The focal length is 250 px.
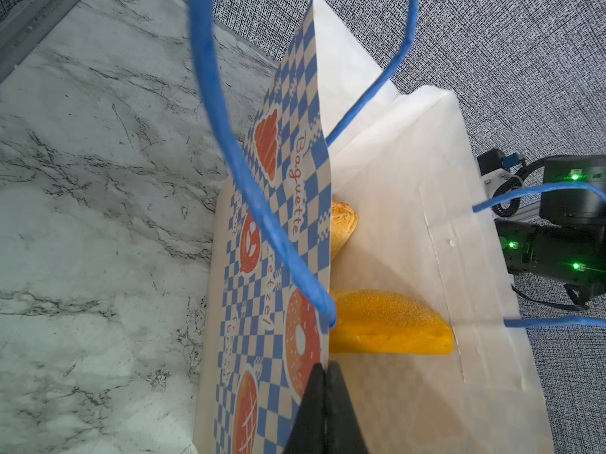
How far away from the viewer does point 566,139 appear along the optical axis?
1.775 feet

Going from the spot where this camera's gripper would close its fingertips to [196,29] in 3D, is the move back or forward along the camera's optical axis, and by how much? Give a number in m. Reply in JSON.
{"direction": "back", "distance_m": 0.030}

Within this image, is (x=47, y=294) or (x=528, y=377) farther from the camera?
(x=47, y=294)

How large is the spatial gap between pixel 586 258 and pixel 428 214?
0.179 meters

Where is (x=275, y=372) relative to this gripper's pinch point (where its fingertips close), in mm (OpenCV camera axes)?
(-18, 10, 23)

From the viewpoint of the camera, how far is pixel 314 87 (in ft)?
0.358

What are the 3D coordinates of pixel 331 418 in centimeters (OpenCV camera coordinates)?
(0.8, 4.9, 6.7)

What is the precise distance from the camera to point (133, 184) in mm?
319

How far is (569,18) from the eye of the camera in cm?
39.3

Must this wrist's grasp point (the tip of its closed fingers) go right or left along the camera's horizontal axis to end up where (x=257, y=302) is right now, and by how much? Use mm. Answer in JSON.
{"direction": "left", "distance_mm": 31}

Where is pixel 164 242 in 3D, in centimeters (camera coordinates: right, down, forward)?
(-16.4, 1.8, 31.6)

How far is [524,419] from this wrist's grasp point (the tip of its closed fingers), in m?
0.129

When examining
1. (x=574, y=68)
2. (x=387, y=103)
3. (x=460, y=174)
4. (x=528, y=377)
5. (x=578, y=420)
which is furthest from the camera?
(x=578, y=420)

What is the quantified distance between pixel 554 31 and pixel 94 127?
71.5 cm

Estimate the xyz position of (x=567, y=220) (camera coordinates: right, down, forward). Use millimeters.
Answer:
(255, -6, 226)

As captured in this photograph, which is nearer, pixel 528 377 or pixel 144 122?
pixel 528 377

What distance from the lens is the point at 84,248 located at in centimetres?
28.0

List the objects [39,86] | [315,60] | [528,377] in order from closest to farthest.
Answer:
1. [315,60]
2. [528,377]
3. [39,86]

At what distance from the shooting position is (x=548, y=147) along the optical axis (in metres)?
0.566

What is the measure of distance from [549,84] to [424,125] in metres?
0.506

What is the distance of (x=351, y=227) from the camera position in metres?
0.276

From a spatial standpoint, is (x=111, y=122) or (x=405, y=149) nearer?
(x=405, y=149)

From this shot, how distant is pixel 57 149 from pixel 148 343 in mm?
219

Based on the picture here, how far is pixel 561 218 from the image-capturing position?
0.749ft

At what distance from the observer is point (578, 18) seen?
39.0 cm

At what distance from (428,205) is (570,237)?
0.175 metres

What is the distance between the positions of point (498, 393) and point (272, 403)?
131 millimetres
